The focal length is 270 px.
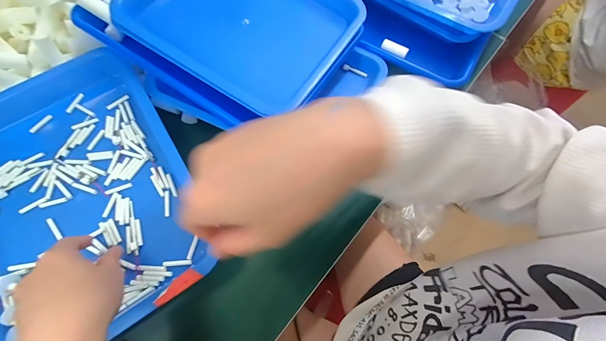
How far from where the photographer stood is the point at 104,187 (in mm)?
320

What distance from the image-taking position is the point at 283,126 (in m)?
0.138

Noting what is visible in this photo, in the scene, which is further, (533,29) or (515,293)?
(533,29)

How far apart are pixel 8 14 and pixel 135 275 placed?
376 millimetres

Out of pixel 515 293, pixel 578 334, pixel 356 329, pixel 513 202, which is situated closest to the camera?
pixel 578 334

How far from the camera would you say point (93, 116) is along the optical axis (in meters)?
0.351

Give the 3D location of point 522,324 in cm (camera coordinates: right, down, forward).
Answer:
(15.9, 11.1, 19.3)

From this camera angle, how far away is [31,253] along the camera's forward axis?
32.0 cm

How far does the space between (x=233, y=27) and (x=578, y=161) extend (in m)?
0.440

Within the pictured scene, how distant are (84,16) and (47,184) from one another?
0.218 meters

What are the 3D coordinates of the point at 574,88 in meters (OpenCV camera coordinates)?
(0.822, -0.247, 0.803)

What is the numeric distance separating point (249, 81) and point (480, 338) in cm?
43.7

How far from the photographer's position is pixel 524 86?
0.866 m

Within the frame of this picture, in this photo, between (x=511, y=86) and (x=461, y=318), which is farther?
(x=511, y=86)

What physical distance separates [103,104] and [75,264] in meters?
0.237

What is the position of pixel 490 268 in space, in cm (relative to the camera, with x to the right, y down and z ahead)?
(18.2, 9.5, 25.8)

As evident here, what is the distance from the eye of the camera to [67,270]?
19.6 cm

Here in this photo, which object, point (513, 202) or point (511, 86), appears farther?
point (511, 86)

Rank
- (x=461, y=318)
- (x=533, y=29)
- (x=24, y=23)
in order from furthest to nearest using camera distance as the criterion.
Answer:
(x=533, y=29), (x=24, y=23), (x=461, y=318)

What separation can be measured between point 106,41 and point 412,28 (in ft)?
1.448

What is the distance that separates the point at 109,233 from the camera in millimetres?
304

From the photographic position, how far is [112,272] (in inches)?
8.99

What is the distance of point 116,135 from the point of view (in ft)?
1.116
